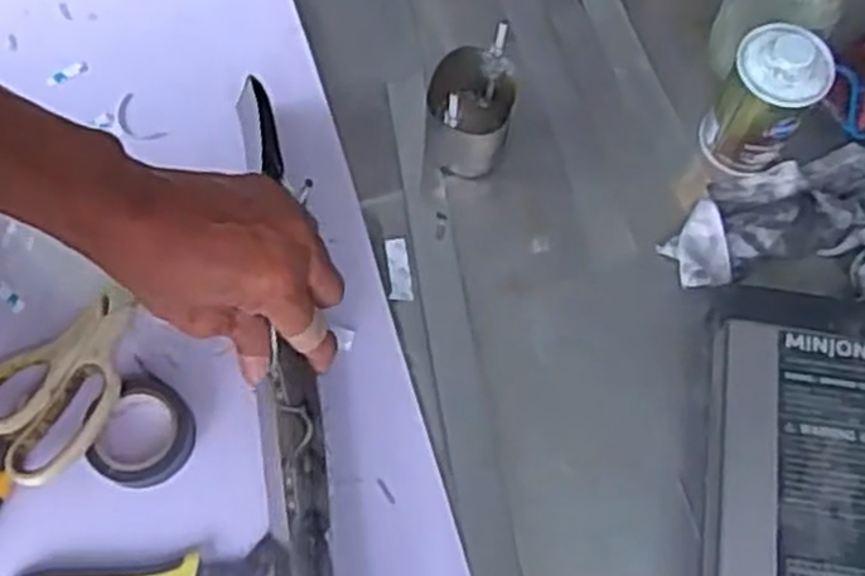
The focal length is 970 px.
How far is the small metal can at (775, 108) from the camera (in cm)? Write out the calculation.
Edges: (802, 27), (731, 175)
True size ≈ 9.9 cm
Size in the image = √((802 - 731)² + (175 - 27)²) = 164 px
Depth = focal length × true size / size in the image = 970 × 9.9 / 164 = 58.6 cm
